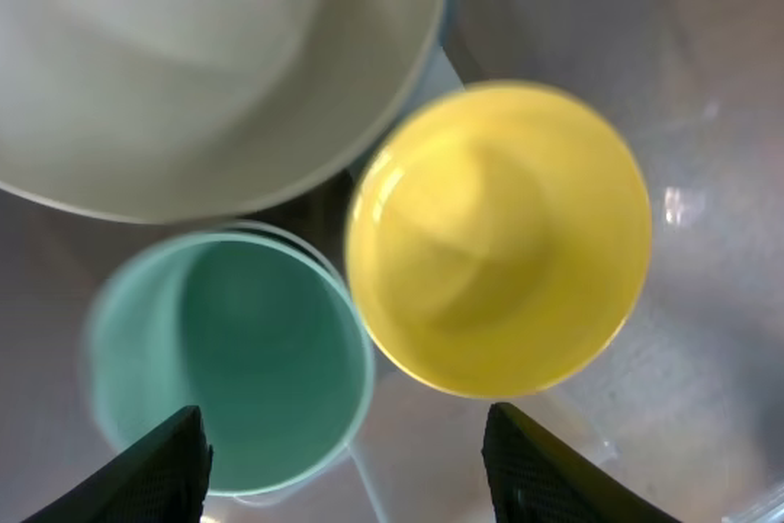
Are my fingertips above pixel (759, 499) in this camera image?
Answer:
Yes.
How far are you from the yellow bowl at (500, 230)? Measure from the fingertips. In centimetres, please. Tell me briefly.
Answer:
Distance is 15.4 cm.
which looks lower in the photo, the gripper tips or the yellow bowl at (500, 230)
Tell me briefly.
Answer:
In the photo, the gripper tips appear lower than the yellow bowl at (500, 230).
